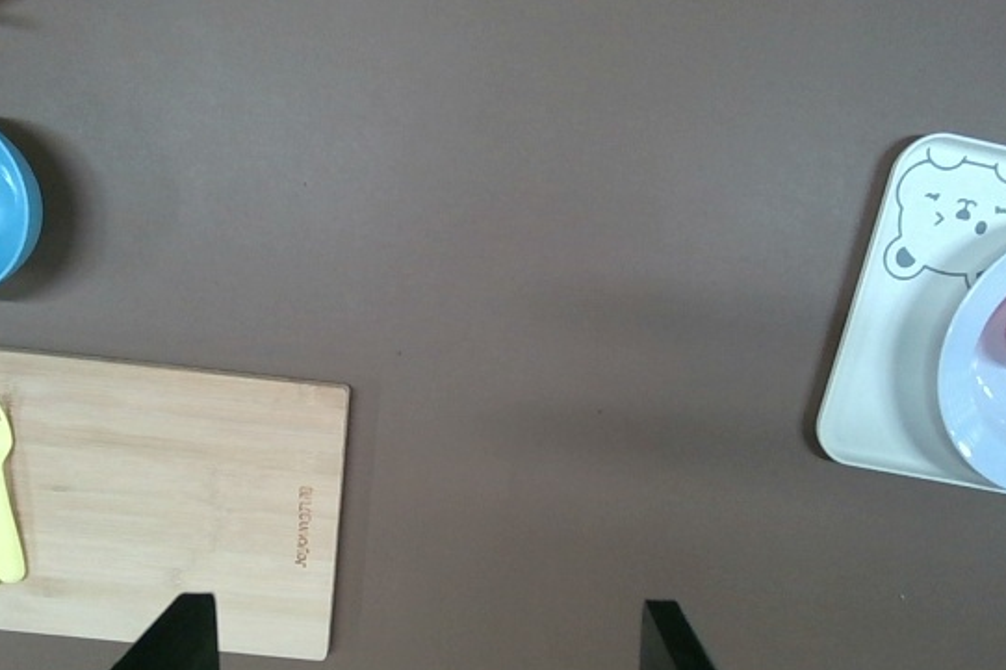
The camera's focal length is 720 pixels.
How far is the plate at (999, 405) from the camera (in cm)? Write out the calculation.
True size: about 19.0 cm
Edge pixels: (1000, 257), (1000, 487)
Size in pixels = 487 - 257 = 230 px
Distance from the camera = focal length * true size / size in pixels = 720 * 19.0 / 230 = 59.5 cm
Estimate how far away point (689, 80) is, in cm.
53.6
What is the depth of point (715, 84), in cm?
53.7
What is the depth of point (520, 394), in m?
0.578
